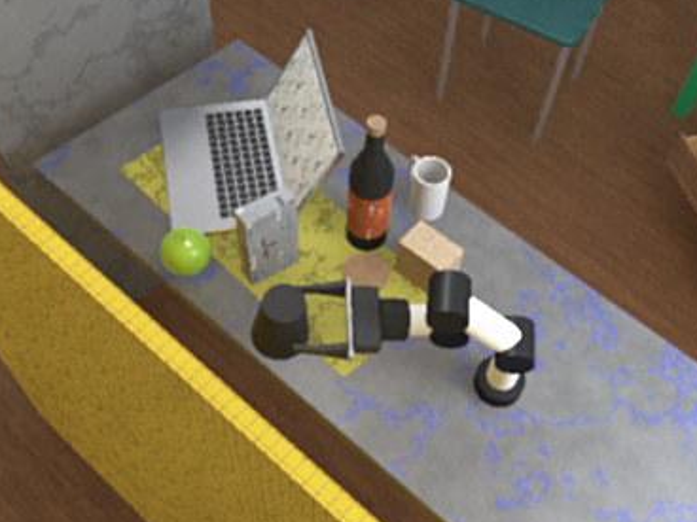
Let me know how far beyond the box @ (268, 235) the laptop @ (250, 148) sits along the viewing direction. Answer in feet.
The depth of the laptop @ (250, 148) exceeds that of the box @ (268, 235) by 0.8 feet.
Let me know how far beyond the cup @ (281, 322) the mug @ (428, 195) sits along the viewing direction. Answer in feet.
The depth of the mug @ (428, 195) exceeds that of the cup @ (281, 322) by 0.9 feet.
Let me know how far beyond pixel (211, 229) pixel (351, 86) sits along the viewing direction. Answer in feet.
The depth of pixel (351, 86) exceeds that of pixel (211, 229) by 4.5 feet.
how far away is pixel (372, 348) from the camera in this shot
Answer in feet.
Pixel (372, 348) sits 4.0 feet from the camera.
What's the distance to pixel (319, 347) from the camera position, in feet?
Looking through the camera, pixel (319, 347) is about 3.9 feet away.
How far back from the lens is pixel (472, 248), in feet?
The depth of pixel (472, 248) is 4.8 feet.
